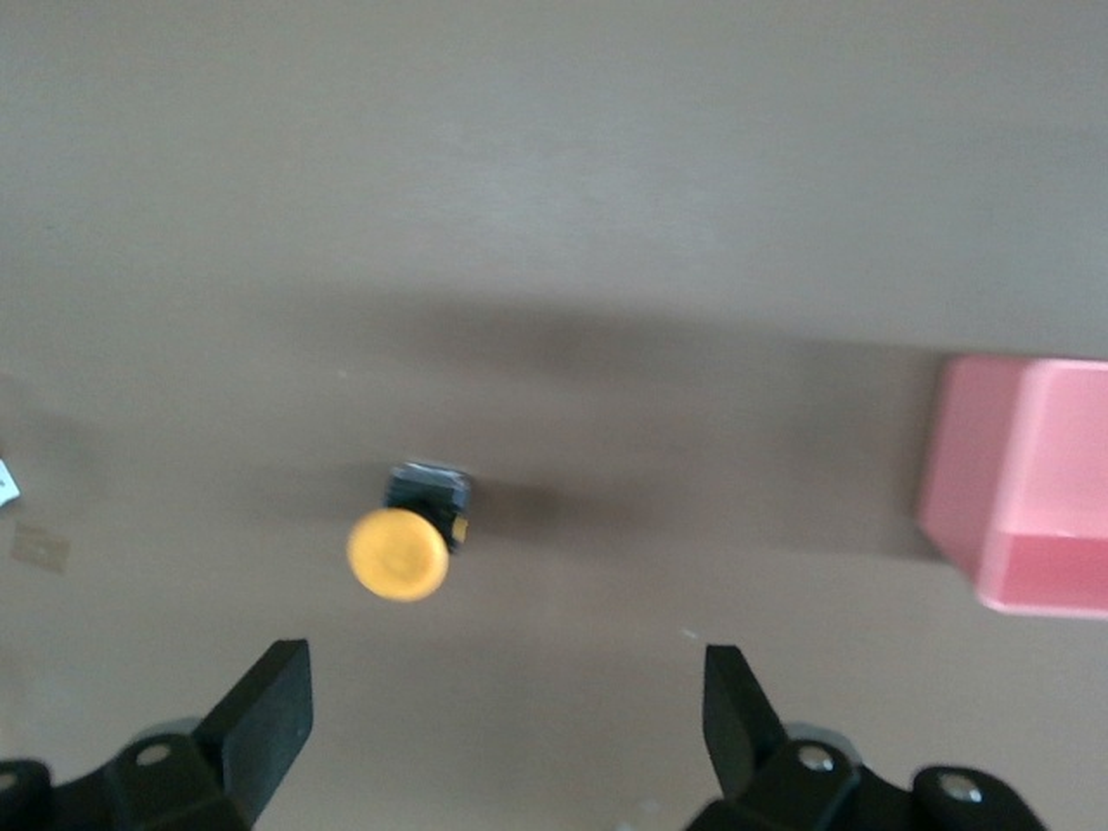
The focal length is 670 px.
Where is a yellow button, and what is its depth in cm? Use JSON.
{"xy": [399, 553], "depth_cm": 27.2}
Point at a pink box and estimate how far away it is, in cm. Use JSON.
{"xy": [1010, 480], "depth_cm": 28.0}
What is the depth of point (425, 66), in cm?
30.4
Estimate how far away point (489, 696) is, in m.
0.377
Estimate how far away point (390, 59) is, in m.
0.303
